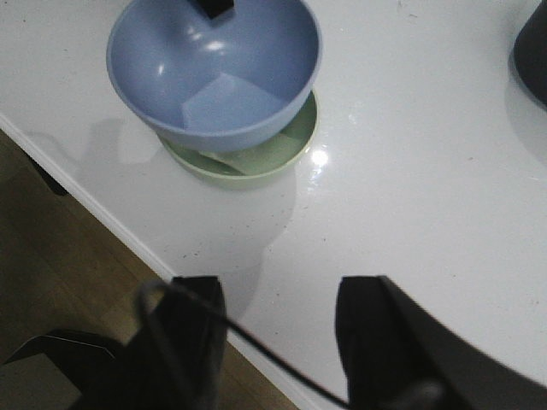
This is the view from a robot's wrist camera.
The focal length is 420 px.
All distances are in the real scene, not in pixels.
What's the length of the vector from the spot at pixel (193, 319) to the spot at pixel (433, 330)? 4.9 centimeters
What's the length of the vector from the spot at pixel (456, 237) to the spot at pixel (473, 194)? 4.9 centimeters
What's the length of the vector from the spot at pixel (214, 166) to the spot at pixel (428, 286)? 20.4 centimeters
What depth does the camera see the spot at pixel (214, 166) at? 36.4 centimeters
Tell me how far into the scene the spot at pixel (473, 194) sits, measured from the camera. 38.8 centimeters
